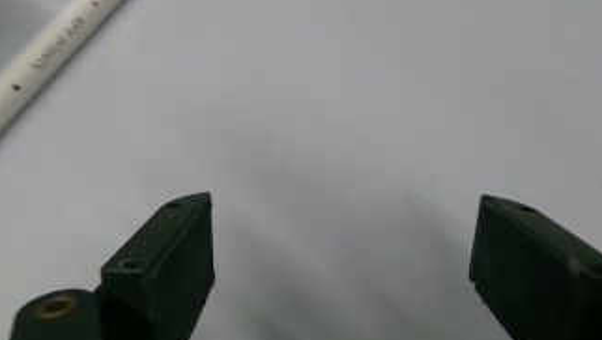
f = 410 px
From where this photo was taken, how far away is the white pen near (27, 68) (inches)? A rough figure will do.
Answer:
6 in
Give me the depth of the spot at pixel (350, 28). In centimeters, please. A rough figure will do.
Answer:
18 cm
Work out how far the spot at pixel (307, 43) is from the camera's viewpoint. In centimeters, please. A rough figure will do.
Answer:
17 cm
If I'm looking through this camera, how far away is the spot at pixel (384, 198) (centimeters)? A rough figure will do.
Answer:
14 cm
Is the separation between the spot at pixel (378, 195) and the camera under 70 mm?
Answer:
no
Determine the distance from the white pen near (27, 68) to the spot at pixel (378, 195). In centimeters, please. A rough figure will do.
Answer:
14 cm
